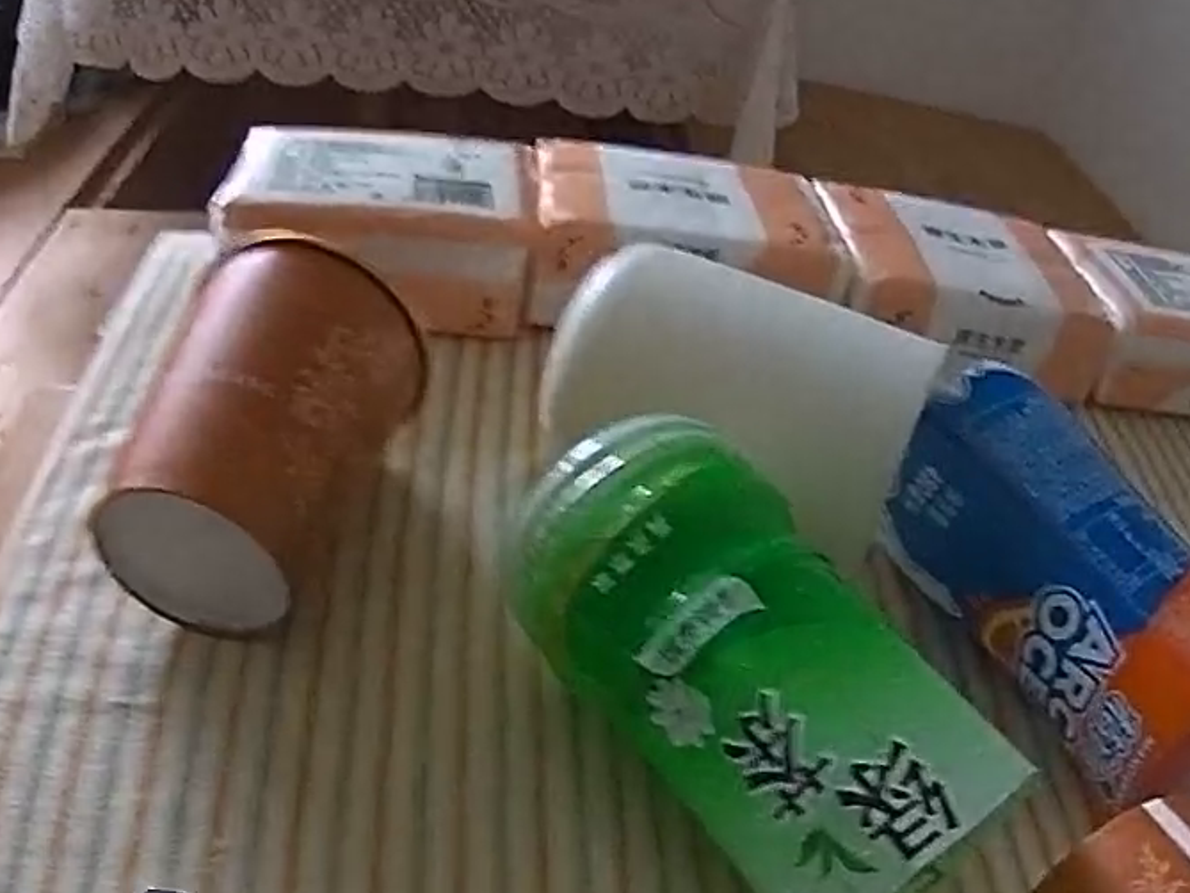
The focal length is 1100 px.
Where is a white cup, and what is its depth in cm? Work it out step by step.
Pixel: (817, 392)
Endpoints: (558, 326), (900, 457)
Apparent span = sqrt((900 - 558)^2 + (457 - 326)^2) = 366 px
Physical span ≈ 9.8 cm
Distance from the camera = focal length * physical span / apparent span = 1100 * 9.8 / 366 = 29.5 cm
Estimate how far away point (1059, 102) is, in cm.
173.1
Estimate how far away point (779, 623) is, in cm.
22.2
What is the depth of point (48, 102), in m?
0.888
